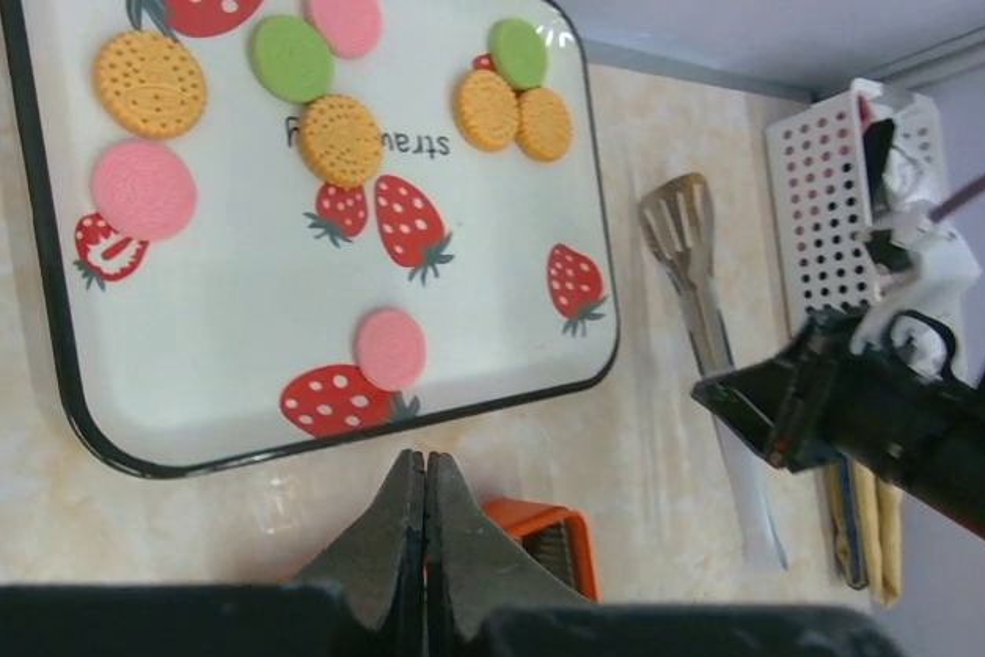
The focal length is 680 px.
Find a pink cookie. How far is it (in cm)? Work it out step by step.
Position in the image: (143, 189)
Edge pixels: (109, 224), (176, 158)
Apparent size = √((176 − 109)² + (224 − 158)²) = 94 px
Real size ≈ 4.5 cm
Distance = focal length × real size ÷ apparent size = 680 × 4.5 ÷ 94 = 32.6 cm
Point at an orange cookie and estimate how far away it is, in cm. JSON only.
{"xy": [148, 71], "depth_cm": 30.9}
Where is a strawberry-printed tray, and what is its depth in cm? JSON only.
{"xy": [205, 321], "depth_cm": 32.5}
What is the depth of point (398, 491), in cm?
11.9
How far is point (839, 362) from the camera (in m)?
0.375
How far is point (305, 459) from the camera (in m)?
0.356
